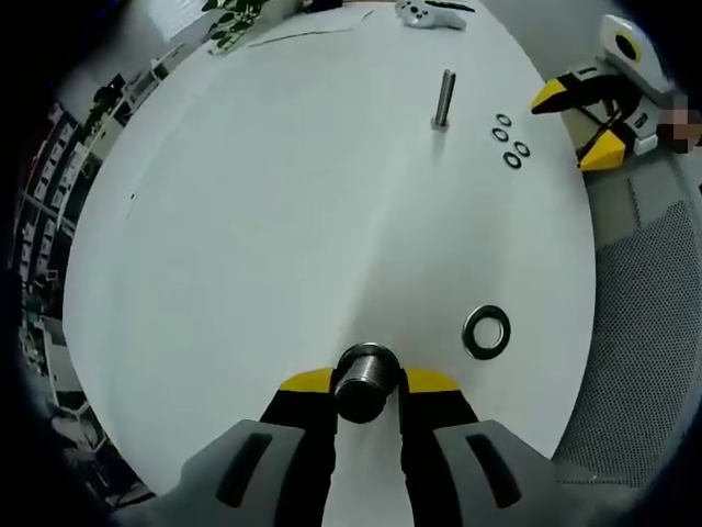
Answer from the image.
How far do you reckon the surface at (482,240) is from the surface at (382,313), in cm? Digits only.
8.8

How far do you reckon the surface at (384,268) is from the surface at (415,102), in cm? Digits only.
17.5

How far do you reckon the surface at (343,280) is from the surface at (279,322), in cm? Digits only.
5.5

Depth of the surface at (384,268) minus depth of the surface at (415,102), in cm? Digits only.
-3.6

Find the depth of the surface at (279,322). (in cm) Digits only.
15.1

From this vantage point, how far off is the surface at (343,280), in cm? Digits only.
15.4

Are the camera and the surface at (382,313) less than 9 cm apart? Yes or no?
no

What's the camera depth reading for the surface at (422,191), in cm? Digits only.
16.4

